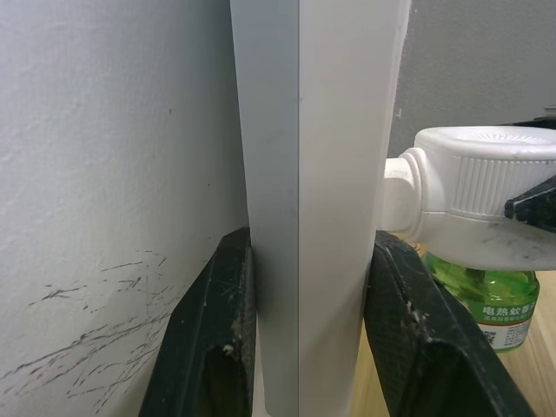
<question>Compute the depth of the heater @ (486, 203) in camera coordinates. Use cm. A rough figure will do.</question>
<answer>Somewhere near 9 cm.</answer>
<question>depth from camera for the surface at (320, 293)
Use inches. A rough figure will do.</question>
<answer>Its depth is about 3 in.</answer>
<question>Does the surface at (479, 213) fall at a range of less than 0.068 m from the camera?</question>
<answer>no</answer>
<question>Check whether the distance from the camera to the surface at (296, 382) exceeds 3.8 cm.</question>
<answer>yes</answer>
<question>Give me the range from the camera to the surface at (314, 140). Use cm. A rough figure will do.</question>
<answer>Roughly 6 cm from the viewpoint.</answer>
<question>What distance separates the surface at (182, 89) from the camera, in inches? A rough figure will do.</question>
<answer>3 in from the camera.</answer>
